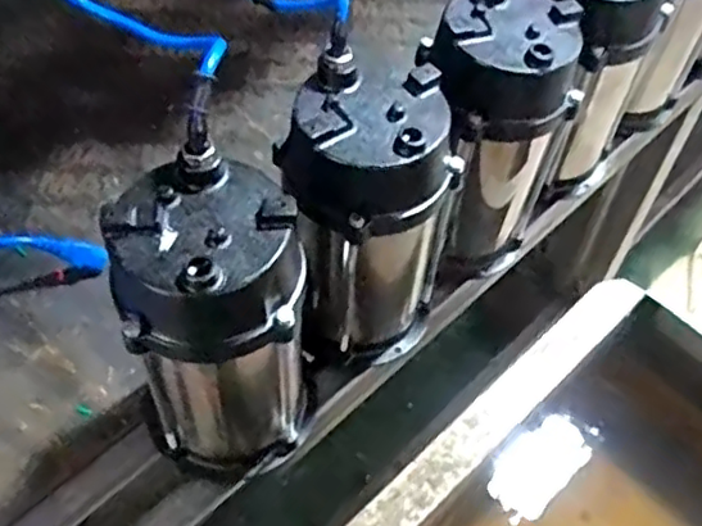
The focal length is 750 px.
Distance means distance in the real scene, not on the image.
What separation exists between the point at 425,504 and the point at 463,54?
0.360 meters

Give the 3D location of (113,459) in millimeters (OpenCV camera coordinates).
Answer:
(-196, 162, 625)

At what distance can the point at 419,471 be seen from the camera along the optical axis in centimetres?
62.9

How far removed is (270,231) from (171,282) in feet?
0.220

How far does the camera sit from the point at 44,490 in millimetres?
619

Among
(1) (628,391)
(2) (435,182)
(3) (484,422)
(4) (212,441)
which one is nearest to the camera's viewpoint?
(2) (435,182)

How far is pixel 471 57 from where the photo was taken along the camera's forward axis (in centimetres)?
55.8

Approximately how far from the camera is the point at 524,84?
55.5 cm

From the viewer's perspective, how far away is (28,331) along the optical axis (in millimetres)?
686

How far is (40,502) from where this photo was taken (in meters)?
0.613

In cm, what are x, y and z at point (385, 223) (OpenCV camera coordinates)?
(2.5, -2.8, 53.3)

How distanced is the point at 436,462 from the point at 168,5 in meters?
0.688

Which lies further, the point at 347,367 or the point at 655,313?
the point at 655,313

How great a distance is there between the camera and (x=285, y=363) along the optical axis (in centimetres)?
58.8

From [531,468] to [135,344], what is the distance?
1.692ft

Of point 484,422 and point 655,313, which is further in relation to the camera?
point 655,313

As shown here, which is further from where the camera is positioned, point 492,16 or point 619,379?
point 619,379

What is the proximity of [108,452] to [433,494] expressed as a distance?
272 mm

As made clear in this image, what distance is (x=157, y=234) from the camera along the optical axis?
0.449 m

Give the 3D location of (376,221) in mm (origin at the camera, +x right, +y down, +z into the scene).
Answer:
(18, -29, 529)

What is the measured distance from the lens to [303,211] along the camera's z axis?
59.9cm

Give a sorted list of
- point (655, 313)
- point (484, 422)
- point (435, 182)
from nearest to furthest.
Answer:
point (435, 182), point (484, 422), point (655, 313)

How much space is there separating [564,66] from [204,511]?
0.444 metres
